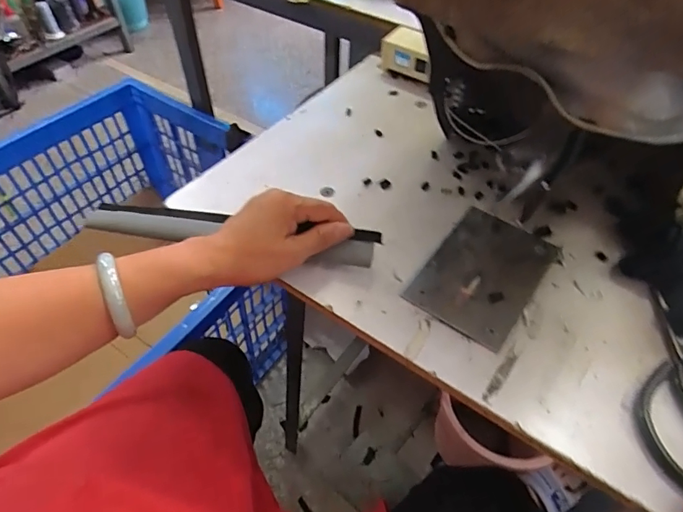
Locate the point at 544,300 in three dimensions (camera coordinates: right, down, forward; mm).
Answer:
(177, 39, 406)

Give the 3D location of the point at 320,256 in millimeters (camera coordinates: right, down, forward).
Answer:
(-19, 1, 418)

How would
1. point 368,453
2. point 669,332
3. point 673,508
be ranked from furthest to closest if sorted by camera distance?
point 368,453, point 669,332, point 673,508

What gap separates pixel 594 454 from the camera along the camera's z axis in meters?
0.324

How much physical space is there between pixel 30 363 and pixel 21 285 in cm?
5.6

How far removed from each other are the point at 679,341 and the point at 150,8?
238.9 centimetres

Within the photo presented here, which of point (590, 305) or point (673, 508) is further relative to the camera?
point (590, 305)

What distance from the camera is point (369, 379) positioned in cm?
106.1

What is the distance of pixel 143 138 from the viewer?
3.946 feet

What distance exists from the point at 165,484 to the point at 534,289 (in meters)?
0.382

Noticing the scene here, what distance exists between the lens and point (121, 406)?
48.9cm

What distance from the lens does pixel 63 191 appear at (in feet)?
3.589

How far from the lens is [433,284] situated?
0.412 metres

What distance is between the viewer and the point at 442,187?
0.501 metres

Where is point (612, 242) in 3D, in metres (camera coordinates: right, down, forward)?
(0.262, -0.013, 0.448)

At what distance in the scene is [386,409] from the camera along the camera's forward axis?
1034mm

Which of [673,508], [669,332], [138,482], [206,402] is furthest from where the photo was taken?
[206,402]

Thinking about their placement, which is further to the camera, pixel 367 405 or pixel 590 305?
pixel 367 405

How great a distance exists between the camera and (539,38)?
0.827 ft

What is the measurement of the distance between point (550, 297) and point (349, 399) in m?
0.725

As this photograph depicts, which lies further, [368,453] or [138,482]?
[368,453]

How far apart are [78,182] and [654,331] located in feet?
3.870

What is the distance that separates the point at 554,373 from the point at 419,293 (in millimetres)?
122
